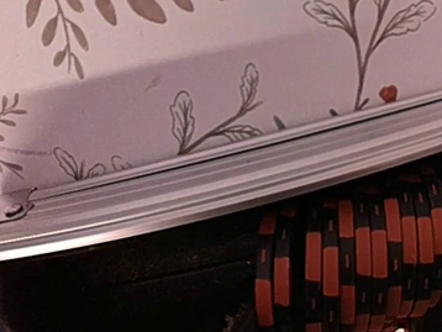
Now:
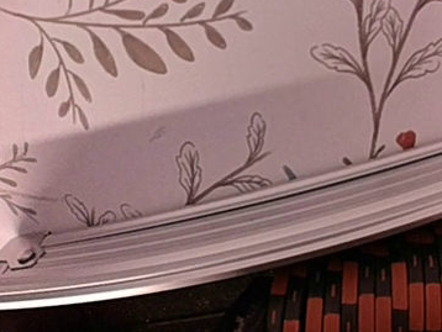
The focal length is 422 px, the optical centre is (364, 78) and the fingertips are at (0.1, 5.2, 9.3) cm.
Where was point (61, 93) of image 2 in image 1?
[57, 42]
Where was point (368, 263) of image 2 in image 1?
[362, 200]
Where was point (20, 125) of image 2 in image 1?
[12, 75]
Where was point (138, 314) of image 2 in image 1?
[125, 272]
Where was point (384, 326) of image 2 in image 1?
[380, 258]
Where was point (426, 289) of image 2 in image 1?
[418, 222]
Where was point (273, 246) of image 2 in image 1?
[274, 180]
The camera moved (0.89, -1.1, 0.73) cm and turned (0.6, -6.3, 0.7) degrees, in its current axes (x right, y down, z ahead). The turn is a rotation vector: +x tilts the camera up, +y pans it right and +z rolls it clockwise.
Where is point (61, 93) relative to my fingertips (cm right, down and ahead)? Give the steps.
In image 1: (57, 42)
Lens distortion: large, but it has little effect on this depth
Corrected for the turn = (57, 42) rotated by (-0.6, 6.3, -0.7) degrees = (123, 52)
Disparity in x = 123 - 61 = 62 px
Pixels from centre = 123 - 364 = -241 px
Depth = (focal length · move right - pixels from centre · move ahead) / disparity = (422 · 0.89 - (-241) · 0.73) / 62 = (375.58 - (-175.93)) / 62 = 551.51 / 62 = 8.9 cm
Right of the camera ≈ -7.8 cm
Down from the camera ≈ 0.4 cm
Offset = (right, down, depth) - fingertips = (-7.8, 0.4, 8.9) - (0.1, 5.2, 9.3) = (-7.9, -4.8, -0.4) cm
Between the fingers? no
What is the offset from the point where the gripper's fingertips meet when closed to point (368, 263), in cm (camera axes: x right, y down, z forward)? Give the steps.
In image 1: (362, 200)
Lens distortion: too large to triangulate
Depth by eye ≈ 8.4 cm
Right of the camera ≈ 0.1 cm
Down from the camera ≈ 3.9 cm
Offset = (right, down, depth) - fingertips = (0.1, 3.9, 8.4) - (0.1, 5.2, 9.3) = (0.0, -1.3, -0.9) cm
Between the fingers? maybe
